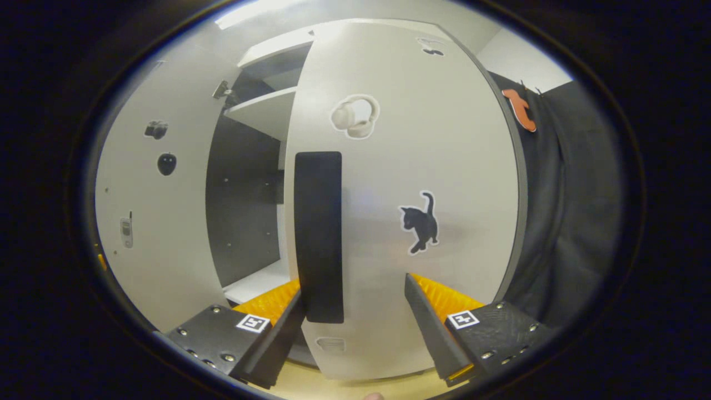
is the black handle over 0.54 inches wide
Options: Yes | No
Yes
